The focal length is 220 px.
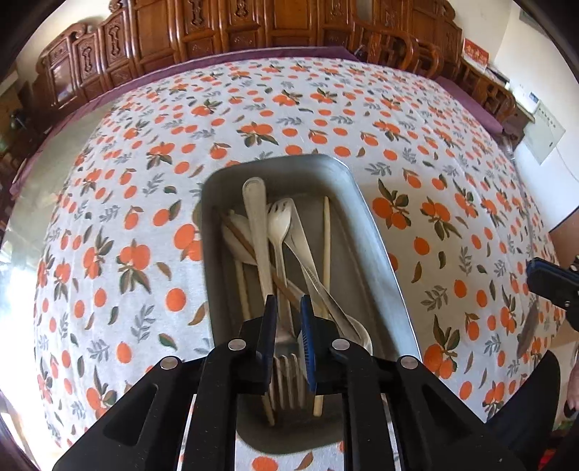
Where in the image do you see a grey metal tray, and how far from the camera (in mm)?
(365, 232), 166 mm

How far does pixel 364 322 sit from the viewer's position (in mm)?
172

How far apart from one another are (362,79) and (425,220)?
38.5cm

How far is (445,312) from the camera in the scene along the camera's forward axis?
17.5cm

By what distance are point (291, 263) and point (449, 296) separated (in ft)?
0.55

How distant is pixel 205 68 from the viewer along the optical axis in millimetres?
407

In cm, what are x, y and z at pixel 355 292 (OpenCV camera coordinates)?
(5.7, 4.0, 18.3)

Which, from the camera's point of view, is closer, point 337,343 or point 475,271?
point 337,343

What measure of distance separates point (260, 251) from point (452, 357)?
212mm

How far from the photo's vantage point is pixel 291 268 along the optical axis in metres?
0.19

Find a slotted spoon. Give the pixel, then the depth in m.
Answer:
(278, 218), 0.190 m

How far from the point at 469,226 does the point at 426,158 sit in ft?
0.40

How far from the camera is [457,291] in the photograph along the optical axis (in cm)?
18.4

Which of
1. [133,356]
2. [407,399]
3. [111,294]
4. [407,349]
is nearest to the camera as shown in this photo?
[407,399]

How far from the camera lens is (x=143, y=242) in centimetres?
19.7

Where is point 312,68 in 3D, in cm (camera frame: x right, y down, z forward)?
(5.3, -41.3, 39.4)

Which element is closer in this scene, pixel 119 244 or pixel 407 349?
pixel 407 349

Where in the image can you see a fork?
(287, 369)

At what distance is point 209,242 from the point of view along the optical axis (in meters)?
0.15

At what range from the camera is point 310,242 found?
7.91 inches
